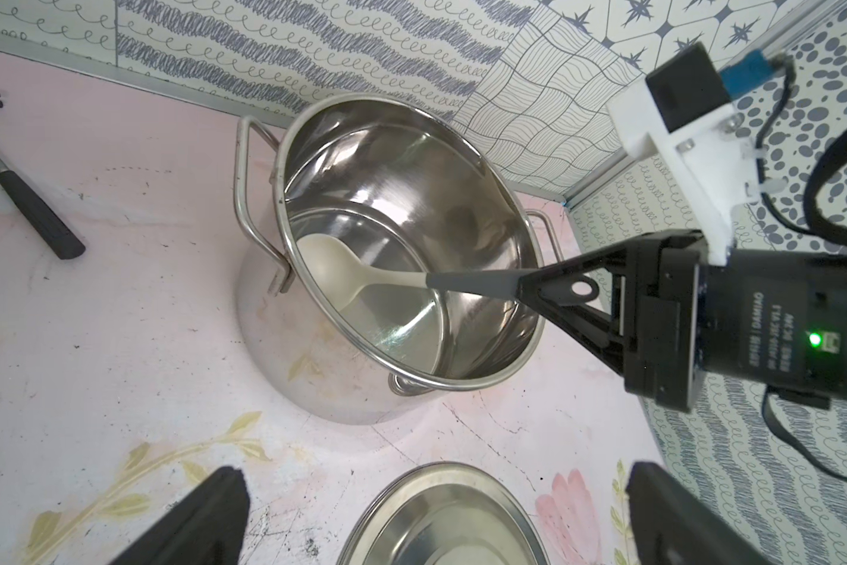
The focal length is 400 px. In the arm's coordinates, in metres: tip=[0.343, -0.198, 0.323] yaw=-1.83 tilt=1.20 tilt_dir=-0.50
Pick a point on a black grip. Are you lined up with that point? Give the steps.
Black grip: at (46, 221)
Spot straight below the gripper: (224, 560)
Offset right in the picture ≈ -0.199 m
Offset up in the picture ≈ 0.203 m
Picture right, in the arm's axes = (cos(yaw), sin(yaw)) = (cos(-1.83), sin(-1.83)) = (-0.256, -0.967)
Picture up, in the arm's axes = (-sin(yaw), cos(yaw)) = (0.967, -0.256)
Move = offset right × picture right + offset up × picture up = -0.199 × (-0.256, -0.967) + 0.203 × (0.967, -0.256) = (0.247, 0.140) m
Target = tip + move = (0.343, -0.198) + (0.247, 0.140) = (0.590, -0.058) m
Distance to move = √(0.247² + 0.140²) = 0.284 m
Lined up (within 0.02 m)? 0.284 ≥ 0.02, so no
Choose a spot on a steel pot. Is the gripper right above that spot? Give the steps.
Steel pot: at (379, 178)
Spot straight below the gripper: (224, 560)
Offset right in the picture ≈ 0.053 m
Offset up in the picture ≈ 0.341 m
Picture right, in the arm's axes = (cos(yaw), sin(yaw)) = (cos(-1.83), sin(-1.83)) = (-0.256, -0.967)
Picture up, in the arm's axes = (-sin(yaw), cos(yaw)) = (0.967, -0.256)
Move = offset right × picture right + offset up × picture up = 0.053 × (-0.256, -0.967) + 0.341 × (0.967, -0.256) = (0.316, -0.139) m
Target = tip + move = (0.343, -0.198) + (0.316, -0.139) = (0.659, -0.337) m
Distance to move = √(0.316² + (-0.139)²) = 0.345 m
Lined up (within 0.02 m)? 0.345 ≥ 0.02, so no
